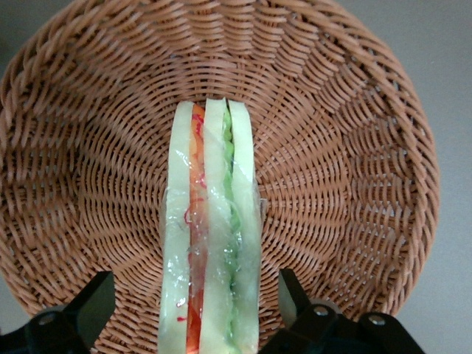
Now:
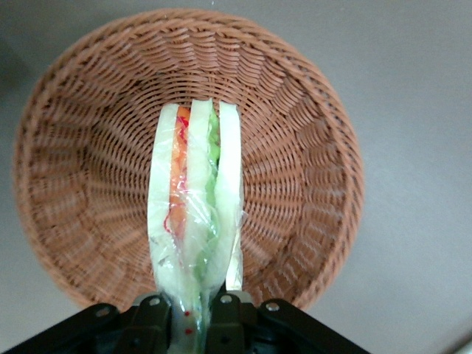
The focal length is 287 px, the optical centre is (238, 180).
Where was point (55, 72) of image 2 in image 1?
[37, 48]
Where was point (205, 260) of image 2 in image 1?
moved
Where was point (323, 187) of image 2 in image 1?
[379, 205]
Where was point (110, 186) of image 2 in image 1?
[108, 198]
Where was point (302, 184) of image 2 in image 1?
[348, 199]
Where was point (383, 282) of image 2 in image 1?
[434, 317]
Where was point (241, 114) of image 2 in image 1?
[277, 111]
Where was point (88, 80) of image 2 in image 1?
[82, 60]
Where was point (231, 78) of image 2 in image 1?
[266, 65]
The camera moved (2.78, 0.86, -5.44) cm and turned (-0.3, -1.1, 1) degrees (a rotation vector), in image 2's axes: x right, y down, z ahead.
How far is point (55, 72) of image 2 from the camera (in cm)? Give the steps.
Match in image 1: (37, 48)
Lens distortion: small
With the camera's turn undone = (37, 48) rotated by (0.3, 1.1, -1) degrees = (42, 51)
Parallax in y = 51 - 72 = -21 px
Pixels from centre = 51 - 180 = -129 px
Depth = (focal length * move down - pixels from centre * move ahead) / parallax = (287 * 0.86 - (-129) * (-5.44)) / (-21) = (246.82 - 701.76) / (-21) = -454.94 / (-21) = 21.7 cm
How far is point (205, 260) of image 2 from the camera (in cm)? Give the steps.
Match in image 1: it moved, so can't triangulate
Depth: about 12.7 cm
